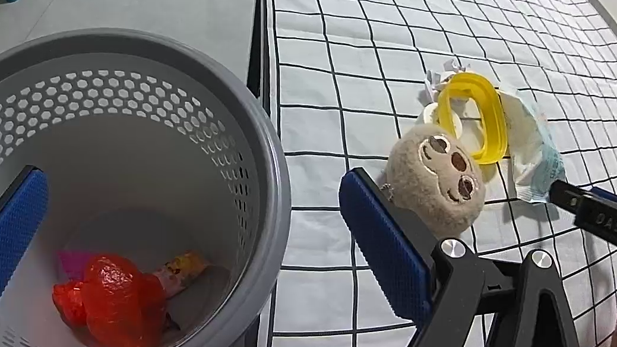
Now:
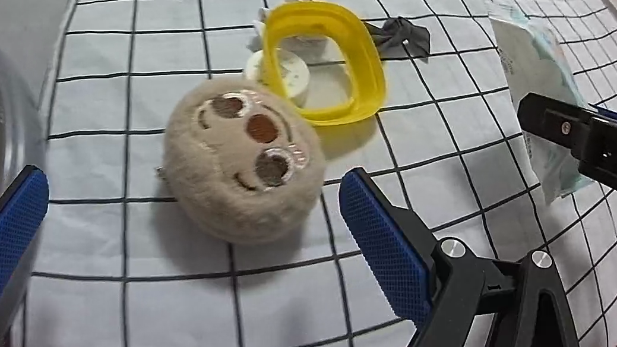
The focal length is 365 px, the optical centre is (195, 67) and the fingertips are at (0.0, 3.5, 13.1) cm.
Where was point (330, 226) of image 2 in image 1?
[473, 232]
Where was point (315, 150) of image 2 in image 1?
[480, 178]
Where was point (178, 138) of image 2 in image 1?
[413, 164]
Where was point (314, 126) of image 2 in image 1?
[477, 163]
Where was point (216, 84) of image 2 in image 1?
[426, 128]
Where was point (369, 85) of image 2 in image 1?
[495, 139]
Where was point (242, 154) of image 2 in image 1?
[451, 177]
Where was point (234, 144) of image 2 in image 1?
[446, 170]
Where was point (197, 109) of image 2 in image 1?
[420, 145]
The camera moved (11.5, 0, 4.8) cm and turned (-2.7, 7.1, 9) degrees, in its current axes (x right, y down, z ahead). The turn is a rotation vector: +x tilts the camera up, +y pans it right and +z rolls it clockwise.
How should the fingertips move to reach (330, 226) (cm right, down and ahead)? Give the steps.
Match in image 1: (473, 232)
Lens distortion: too large to triangulate
Estimated depth ≈ 15.0 cm
Right of the camera ≈ 6.3 cm
Down from the camera ≈ 7.4 cm
Offset = (right, down, depth) - fingertips = (6.3, 7.4, 15.0) - (0.0, 3.5, 13.1) = (6.3, 3.9, 1.9) cm
Would the fingertips close on that exact spot? no
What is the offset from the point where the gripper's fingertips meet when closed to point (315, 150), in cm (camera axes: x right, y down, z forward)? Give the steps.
Match in image 1: (480, 178)
Lens distortion: too large to triangulate
Estimated depth ≈ 14.3 cm
Right of the camera ≈ 5.0 cm
Down from the camera ≈ 3.4 cm
Offset = (right, down, depth) - fingertips = (5.0, 3.4, 14.3) - (0.0, 3.5, 13.1) = (5.0, -0.1, 1.2) cm
Would the fingertips close on that exact spot? no
